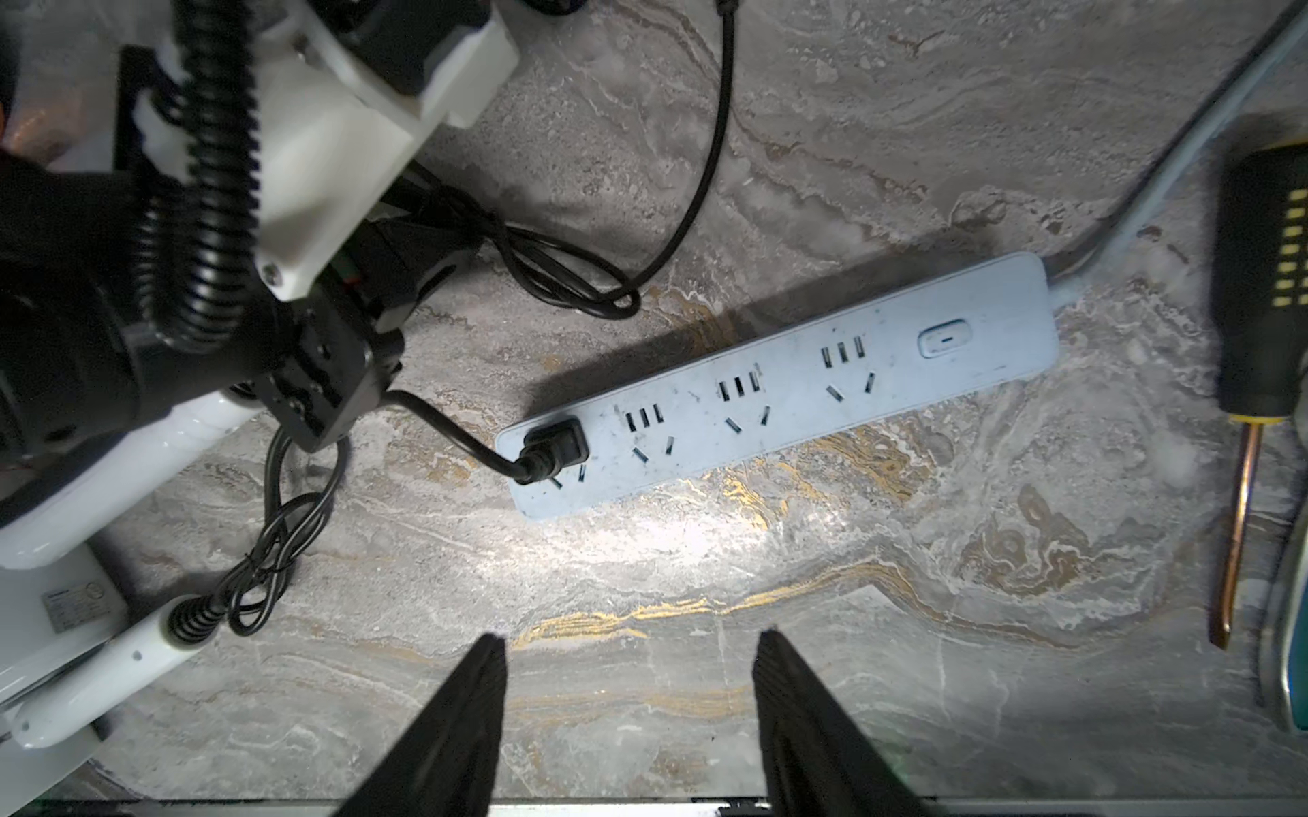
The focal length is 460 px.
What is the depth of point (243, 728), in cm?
29.7
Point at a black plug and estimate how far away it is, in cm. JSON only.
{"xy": [556, 446], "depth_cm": 19.0}
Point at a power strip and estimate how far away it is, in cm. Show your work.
Position in the image: (960, 333)
Edge pixels: (590, 454), (1050, 305)
Size in pixels = √((1050 - 590)² + (454 - 305)²) = 484 px
True size ≈ 18.7 cm
Distance from the camera = focal length · true size / size in pixels = 460 · 18.7 / 484 = 17.8 cm
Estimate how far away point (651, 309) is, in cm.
22.0
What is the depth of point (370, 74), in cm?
11.5
